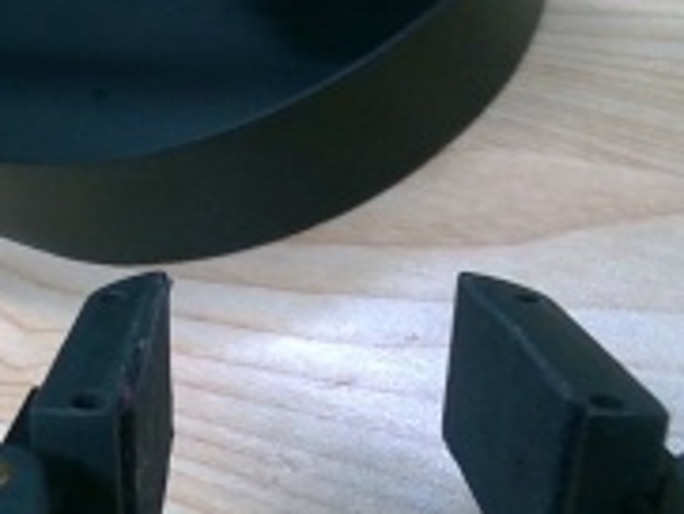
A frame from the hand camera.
[request] Tell me if the spot at x=447, y=258 is farther away than the spot at x=134, y=485. True or false?
[reply] true
[request] Where along the depth axis is the tray wall at pixel x=164, y=202, counting from the camera? Report lengths in cm. Leave out the unit.
[reply] 14.5
[request] From this vantage point, how far off is the spot at x=459, y=1? Report lengths in cm. Leave out the unit.
[reply] 14.1
[request] What is the depth value of the spot at x=311, y=323? Report lengths in cm. Leave out the unit.
[reply] 14.4
[request] The spot at x=73, y=217 — depth? Report lengths in cm. Leave out the unit.
[reply] 15.1
[request] Depth to the spot at x=481, y=228, please. Report lengths in cm. Leave out the unit.
[reply] 14.9
[request] Depth estimate for the spot at x=406, y=66, please. Report lengths in cm. Leave out the unit.
[reply] 14.1
